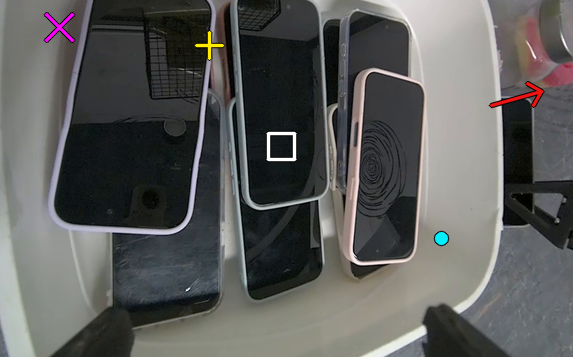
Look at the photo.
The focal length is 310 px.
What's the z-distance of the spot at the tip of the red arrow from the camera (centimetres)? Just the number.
47
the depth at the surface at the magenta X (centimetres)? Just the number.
16
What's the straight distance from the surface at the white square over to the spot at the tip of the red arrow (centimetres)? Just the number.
46
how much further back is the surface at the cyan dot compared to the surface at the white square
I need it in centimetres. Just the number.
9
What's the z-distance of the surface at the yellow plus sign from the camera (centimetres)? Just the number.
20
